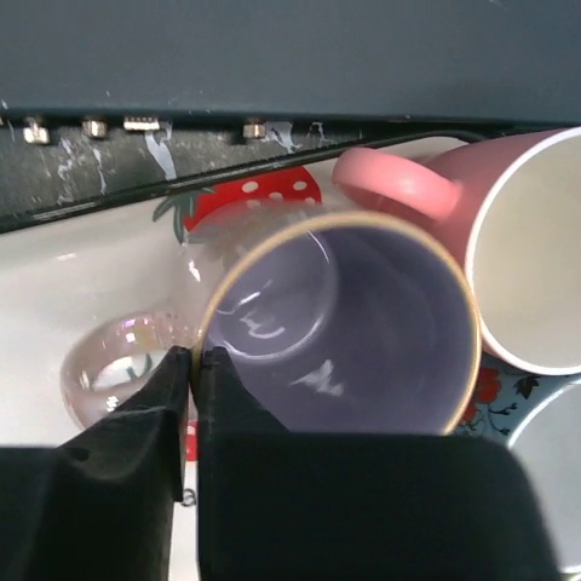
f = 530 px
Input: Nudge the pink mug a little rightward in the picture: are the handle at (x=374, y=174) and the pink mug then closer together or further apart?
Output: Further apart
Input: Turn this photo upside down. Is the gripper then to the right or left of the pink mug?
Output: Right
